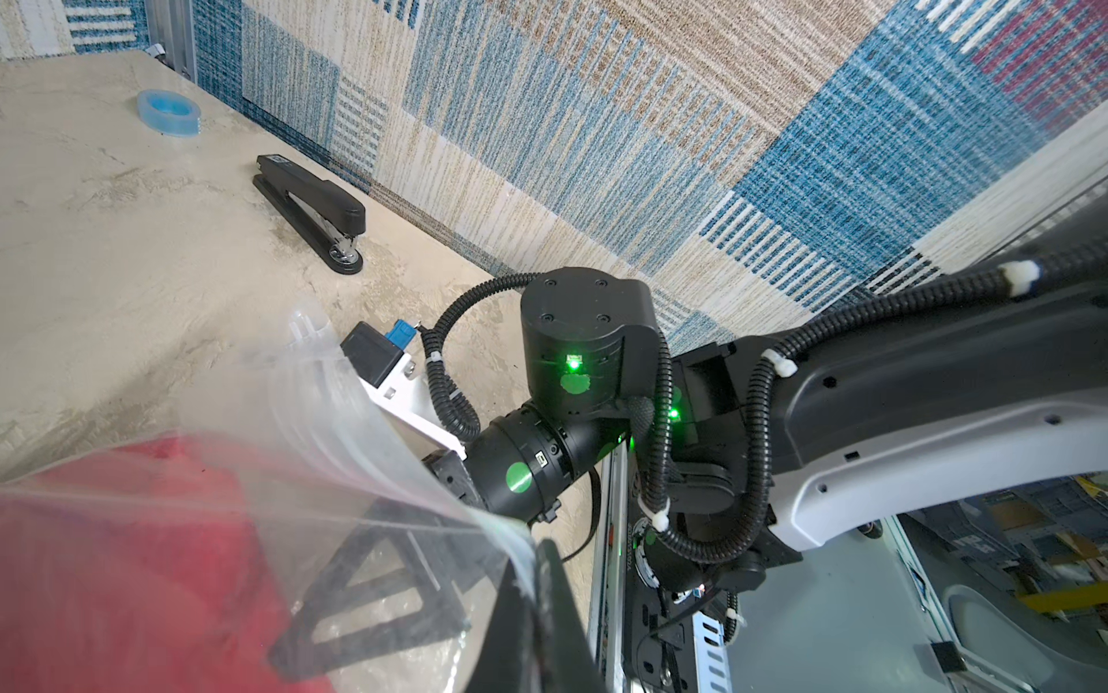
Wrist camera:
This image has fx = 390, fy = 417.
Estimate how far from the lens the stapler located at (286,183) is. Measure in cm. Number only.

42.3

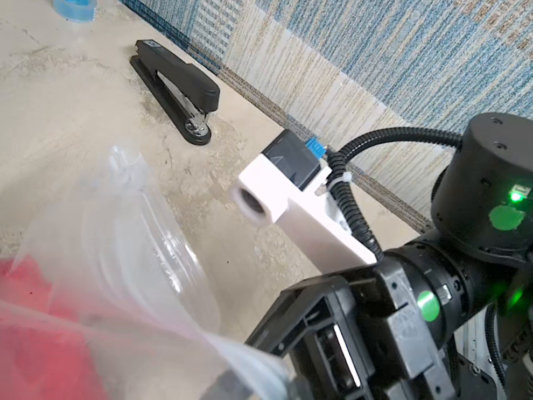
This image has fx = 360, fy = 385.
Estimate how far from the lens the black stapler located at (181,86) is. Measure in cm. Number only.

43.9

